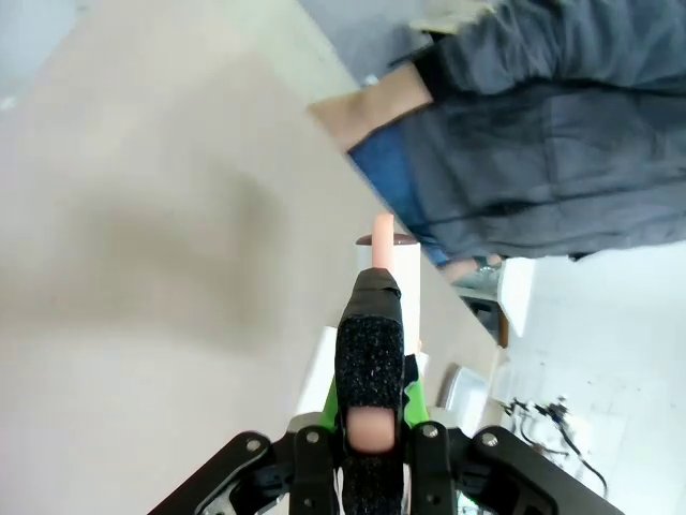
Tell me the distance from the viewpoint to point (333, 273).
It's about 398mm away.
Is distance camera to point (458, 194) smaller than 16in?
No.
